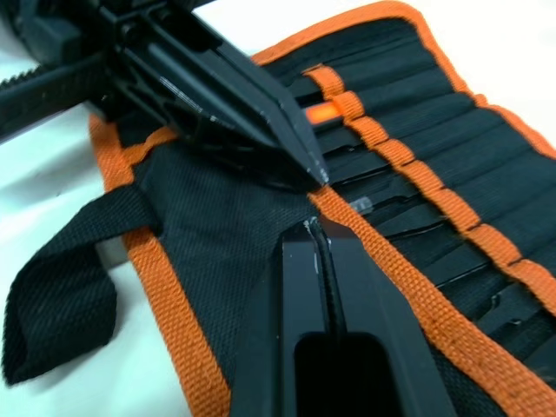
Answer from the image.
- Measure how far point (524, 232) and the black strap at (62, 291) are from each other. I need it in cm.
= 14.0
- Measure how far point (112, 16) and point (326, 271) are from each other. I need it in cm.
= 9.5
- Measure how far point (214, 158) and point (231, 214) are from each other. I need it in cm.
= 2.2
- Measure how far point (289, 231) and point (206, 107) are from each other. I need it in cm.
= 4.7
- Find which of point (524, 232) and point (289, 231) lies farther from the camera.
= point (524, 232)
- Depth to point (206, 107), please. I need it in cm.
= 10.3
